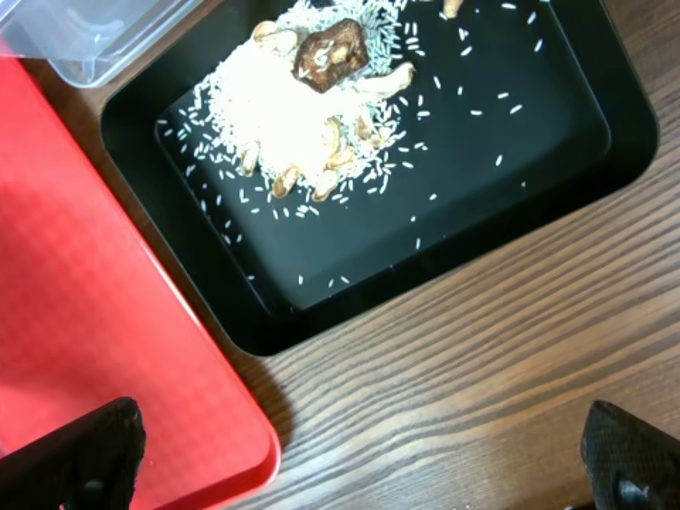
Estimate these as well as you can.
Along the camera's viewing axis, pixel (106,170) is 0.335 metres out.
The distance from the camera to pixel (17,475) is 0.065 metres.
Of the pair pixel (676,82) and pixel (203,278), the one farther out is pixel (203,278).
The z-distance from the camera to pixel (485,67) is 0.253 metres.
In this image, the depth of pixel (544,68) is roughly 0.245 metres.
By my estimate, pixel (339,27) is 0.250 metres from the camera.
